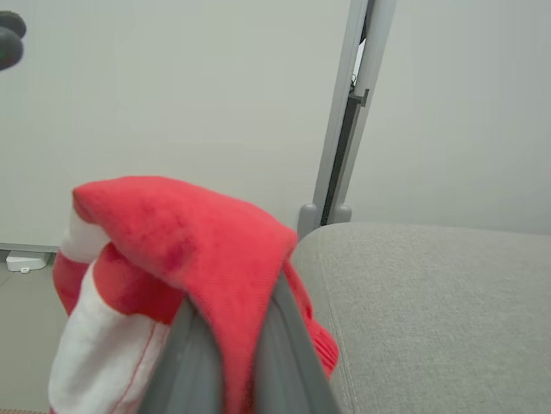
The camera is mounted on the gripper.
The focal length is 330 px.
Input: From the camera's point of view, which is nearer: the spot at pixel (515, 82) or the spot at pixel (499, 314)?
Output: The spot at pixel (499, 314)
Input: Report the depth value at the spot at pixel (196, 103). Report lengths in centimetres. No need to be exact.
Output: 63 cm
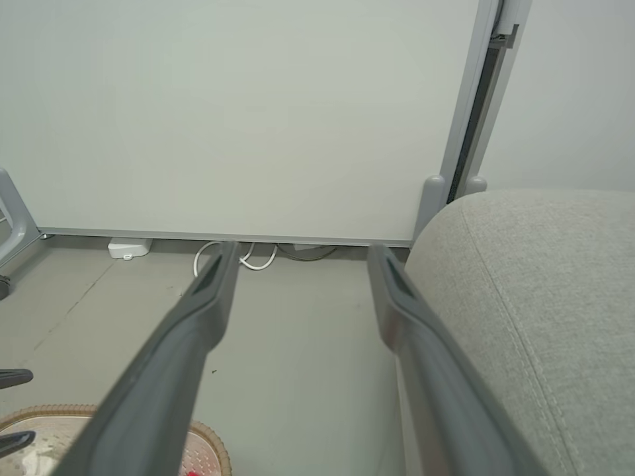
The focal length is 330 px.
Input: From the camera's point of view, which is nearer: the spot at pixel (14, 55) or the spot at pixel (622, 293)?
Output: The spot at pixel (622, 293)
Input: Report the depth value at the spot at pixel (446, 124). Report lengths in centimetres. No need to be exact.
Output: 59 cm
